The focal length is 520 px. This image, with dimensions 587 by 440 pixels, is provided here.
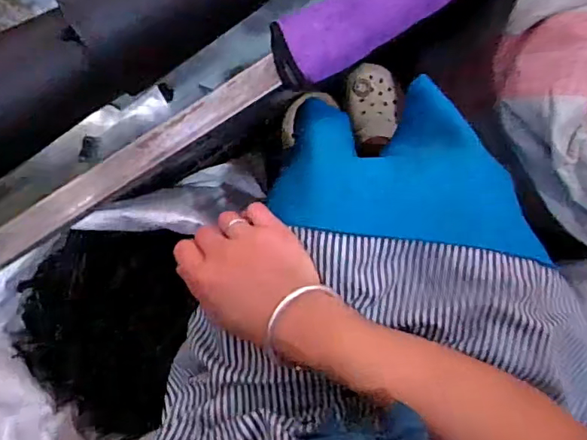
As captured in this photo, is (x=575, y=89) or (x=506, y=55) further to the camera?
(x=506, y=55)

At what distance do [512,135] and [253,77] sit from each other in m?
0.302

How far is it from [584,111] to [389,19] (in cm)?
22.6

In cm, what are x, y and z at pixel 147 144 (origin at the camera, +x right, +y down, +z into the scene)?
(-14.3, -7.5, 53.0)

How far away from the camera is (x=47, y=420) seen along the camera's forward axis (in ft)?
2.087

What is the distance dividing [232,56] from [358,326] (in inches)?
20.51

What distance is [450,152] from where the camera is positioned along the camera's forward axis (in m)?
0.480

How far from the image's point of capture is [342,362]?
38.8 centimetres

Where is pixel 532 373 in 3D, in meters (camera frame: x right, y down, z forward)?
(0.191, 0.123, 0.397)

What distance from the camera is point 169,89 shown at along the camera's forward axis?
0.834 meters

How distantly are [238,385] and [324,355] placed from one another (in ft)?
0.284

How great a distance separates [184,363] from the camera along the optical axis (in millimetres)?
476

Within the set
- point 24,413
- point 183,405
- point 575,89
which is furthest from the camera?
point 24,413

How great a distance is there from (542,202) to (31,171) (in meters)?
0.711

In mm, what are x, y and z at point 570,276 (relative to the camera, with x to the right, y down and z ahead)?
(338, 69, 602)

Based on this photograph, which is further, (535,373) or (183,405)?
(183,405)

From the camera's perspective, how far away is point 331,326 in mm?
400

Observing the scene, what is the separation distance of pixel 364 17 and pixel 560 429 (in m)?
0.388

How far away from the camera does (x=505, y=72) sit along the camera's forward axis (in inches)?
22.37

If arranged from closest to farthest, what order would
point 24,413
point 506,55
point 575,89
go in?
1. point 575,89
2. point 506,55
3. point 24,413

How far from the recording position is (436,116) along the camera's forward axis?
1.665ft

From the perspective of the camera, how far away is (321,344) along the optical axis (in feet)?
1.290
